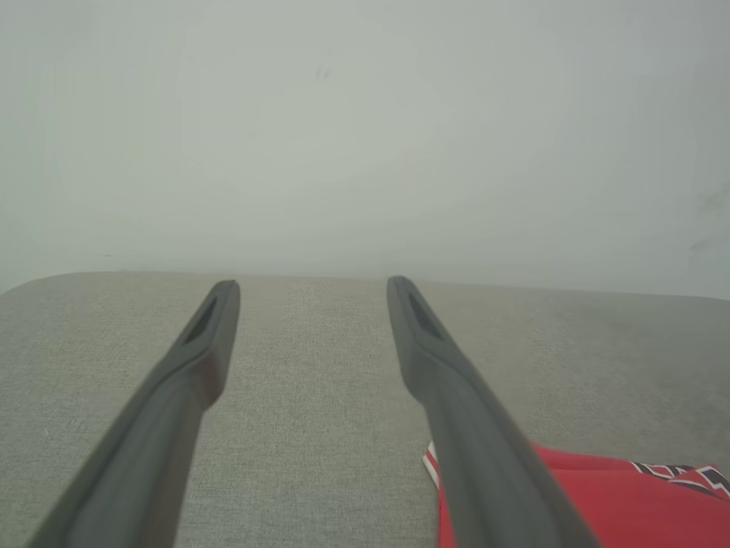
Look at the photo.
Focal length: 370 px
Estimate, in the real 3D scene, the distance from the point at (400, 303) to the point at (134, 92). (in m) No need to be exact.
The point at (400, 303) and the point at (134, 92) sit about 0.62 metres from each other.
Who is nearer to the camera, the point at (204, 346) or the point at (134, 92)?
In this photo, of the point at (204, 346) and the point at (134, 92), the one closer to the camera is the point at (204, 346).
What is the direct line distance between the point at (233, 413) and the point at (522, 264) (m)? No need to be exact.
The 3D distance between the point at (233, 413) and the point at (522, 264) comes to 0.61 metres.
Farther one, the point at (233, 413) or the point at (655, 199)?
Checking the point at (233, 413) against the point at (655, 199), the farther from the camera turns out to be the point at (655, 199).
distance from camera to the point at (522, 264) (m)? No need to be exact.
By my estimate, the point at (522, 264) is 0.73 metres from the camera.
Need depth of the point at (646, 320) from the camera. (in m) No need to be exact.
The camera is separated from the point at (646, 320) by 0.49 metres.
